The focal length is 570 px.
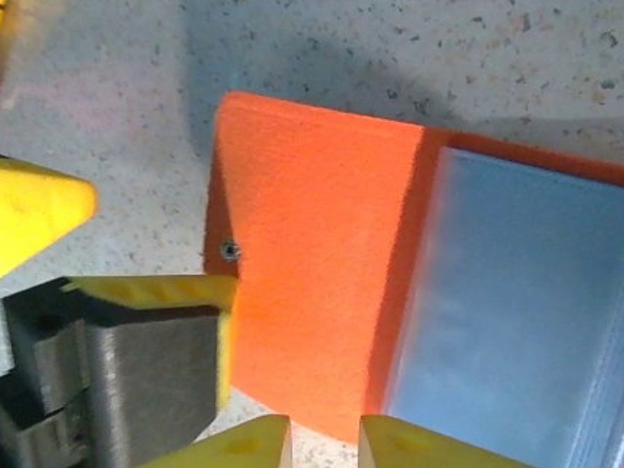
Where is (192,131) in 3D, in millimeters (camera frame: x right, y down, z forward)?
(-53, -46, 255)

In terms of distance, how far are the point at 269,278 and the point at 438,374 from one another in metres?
0.06

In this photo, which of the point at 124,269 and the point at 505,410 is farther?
the point at 124,269

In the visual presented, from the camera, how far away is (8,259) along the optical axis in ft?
0.74

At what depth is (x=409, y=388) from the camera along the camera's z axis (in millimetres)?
158

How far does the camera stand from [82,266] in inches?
13.46

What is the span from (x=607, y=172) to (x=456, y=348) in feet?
0.19

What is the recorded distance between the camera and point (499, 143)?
148 mm

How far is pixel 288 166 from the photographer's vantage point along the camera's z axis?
0.559ft

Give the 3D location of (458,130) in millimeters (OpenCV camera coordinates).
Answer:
(42, -30, 162)

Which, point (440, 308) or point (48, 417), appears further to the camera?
point (440, 308)

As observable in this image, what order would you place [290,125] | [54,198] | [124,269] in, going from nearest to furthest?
[290,125] < [54,198] < [124,269]

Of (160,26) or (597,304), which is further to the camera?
(160,26)

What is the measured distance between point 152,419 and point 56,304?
0.04 meters

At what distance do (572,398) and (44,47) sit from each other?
374 mm

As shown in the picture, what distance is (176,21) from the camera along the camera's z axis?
0.26 m

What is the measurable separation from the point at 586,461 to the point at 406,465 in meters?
0.08

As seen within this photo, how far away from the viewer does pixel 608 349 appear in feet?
0.41

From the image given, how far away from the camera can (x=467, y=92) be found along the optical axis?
160mm

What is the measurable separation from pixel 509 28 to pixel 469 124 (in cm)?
2.7

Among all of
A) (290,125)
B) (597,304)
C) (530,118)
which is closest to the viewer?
(597,304)

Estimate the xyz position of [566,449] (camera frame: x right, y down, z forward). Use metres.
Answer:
(0.058, 0.050, 0.129)

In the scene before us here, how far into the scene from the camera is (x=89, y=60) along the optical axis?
32.6cm
